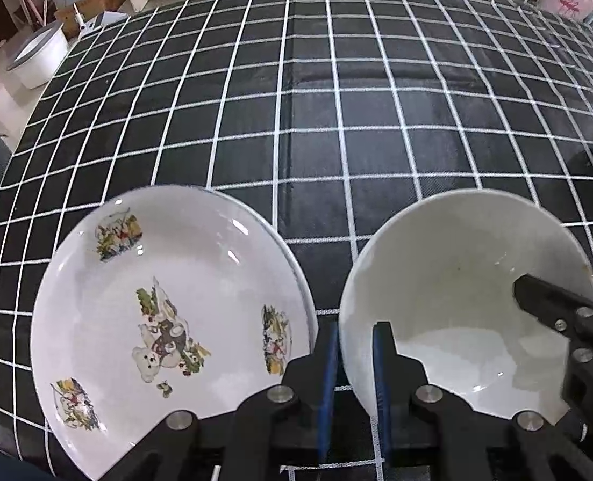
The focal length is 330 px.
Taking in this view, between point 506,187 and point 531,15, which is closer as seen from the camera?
point 506,187

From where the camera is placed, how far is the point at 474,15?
311 mm

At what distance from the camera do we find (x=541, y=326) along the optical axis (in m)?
0.116

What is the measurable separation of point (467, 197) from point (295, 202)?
11.9 centimetres

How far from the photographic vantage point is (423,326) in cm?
14.8

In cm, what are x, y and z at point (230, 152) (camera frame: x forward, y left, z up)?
(24.1, 5.1, 6.6)

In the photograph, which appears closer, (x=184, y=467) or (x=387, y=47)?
(x=184, y=467)

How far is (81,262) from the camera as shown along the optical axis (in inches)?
6.94

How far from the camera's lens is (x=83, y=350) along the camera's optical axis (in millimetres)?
167

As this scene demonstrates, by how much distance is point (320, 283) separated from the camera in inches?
7.73

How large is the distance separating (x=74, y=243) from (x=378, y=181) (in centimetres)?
20.7

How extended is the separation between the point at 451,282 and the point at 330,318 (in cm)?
7.3

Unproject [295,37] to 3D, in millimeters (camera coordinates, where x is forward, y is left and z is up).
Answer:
(296, 9, 209)

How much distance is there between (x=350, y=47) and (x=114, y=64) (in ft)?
0.924

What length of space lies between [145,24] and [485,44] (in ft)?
1.441

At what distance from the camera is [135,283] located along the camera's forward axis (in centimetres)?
18.3

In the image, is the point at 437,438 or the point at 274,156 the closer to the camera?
the point at 437,438

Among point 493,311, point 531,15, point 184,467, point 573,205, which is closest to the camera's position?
point 184,467

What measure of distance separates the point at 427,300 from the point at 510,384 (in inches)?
2.35

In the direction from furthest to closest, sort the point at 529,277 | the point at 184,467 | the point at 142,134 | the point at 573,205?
the point at 142,134 → the point at 573,205 → the point at 529,277 → the point at 184,467

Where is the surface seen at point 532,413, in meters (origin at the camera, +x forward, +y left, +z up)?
(0.056, -0.055, -0.043)

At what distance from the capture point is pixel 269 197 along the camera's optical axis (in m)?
0.223

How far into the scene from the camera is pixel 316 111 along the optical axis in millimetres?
250
